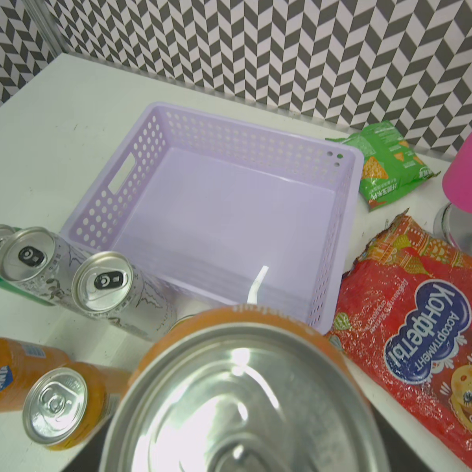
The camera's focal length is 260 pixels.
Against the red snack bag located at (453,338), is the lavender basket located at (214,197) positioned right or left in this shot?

left

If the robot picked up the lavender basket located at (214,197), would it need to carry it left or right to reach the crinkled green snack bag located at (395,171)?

right

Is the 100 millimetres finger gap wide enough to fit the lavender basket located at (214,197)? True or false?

false

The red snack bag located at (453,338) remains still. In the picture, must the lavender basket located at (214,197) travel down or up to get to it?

down

